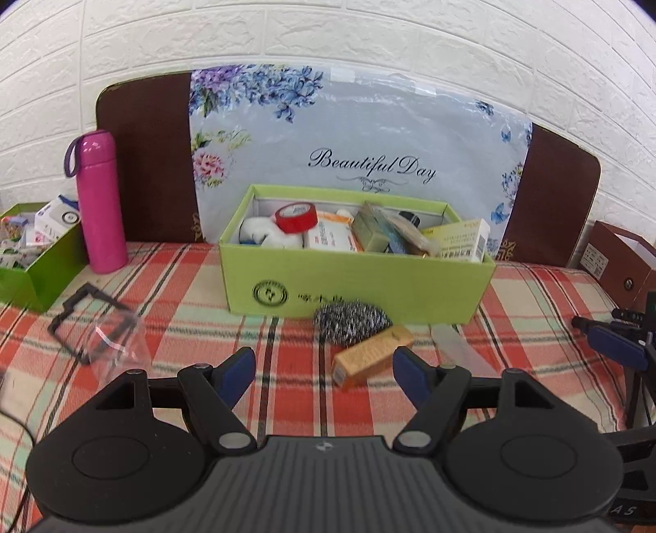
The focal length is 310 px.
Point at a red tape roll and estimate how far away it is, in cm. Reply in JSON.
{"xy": [297, 217], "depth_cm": 32.5}
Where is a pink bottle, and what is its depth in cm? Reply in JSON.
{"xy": [94, 167], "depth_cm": 28.8}
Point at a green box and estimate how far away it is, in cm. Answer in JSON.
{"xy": [265, 280], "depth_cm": 28.9}
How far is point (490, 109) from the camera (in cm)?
33.1
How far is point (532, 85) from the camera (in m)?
0.316
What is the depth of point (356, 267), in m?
0.278
